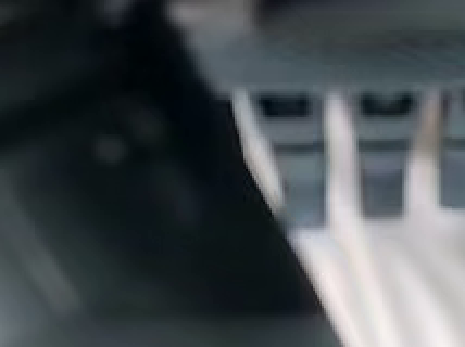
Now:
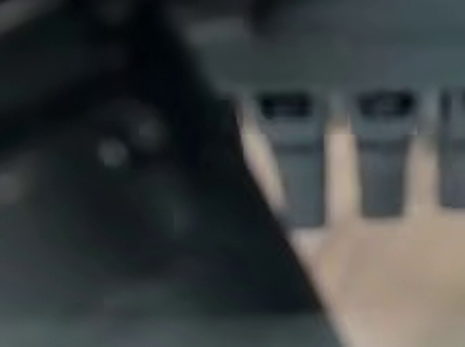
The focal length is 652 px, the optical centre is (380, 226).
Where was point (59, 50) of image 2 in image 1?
on the gripper
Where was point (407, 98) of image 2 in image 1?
on the gripper
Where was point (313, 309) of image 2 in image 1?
on the gripper
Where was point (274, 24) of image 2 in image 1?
on the gripper
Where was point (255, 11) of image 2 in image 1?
on the gripper
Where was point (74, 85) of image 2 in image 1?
on the gripper
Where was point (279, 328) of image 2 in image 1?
on the gripper
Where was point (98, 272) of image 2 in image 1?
on the gripper
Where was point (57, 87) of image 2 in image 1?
on the gripper
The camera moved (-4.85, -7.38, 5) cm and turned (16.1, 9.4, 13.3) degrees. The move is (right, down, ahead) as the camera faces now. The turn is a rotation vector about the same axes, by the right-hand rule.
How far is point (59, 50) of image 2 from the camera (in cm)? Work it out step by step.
In image 1: it moves with the camera, so can't triangulate
Estimated depth: about 7.0 cm
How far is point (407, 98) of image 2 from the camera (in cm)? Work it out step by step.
In image 1: it moves with the camera, so can't triangulate
Estimated depth: about 12.8 cm
